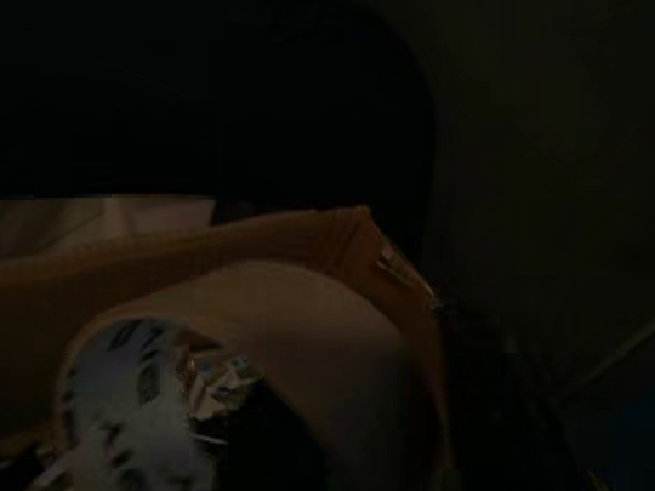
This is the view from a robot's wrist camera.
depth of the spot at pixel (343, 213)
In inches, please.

about 15.7in

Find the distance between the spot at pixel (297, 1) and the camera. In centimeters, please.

about 35.6cm

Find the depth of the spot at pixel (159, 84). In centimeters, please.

about 32.4cm

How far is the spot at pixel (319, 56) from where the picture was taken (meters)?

about 0.369m

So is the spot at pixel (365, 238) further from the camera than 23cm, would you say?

yes

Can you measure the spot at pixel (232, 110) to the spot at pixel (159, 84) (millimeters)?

about 50mm

